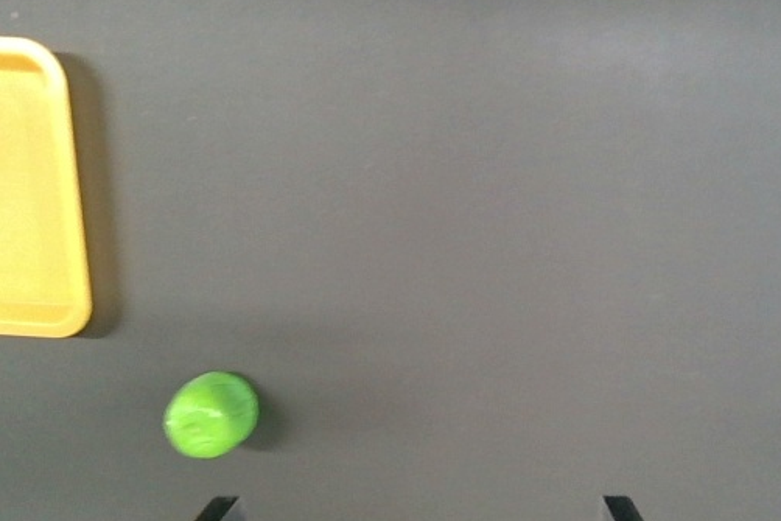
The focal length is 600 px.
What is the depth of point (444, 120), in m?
0.53
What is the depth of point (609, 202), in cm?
54.7
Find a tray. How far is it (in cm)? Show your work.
Location: (19, 280)
Edges: (20, 39), (20, 333)
Apparent span = 333 − 39 = 294 px
True span ≈ 26.7 cm
Distance = focal length × true span / apparent span = 600 × 26.7 / 294 = 54.5 cm
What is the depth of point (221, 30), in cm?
52.2
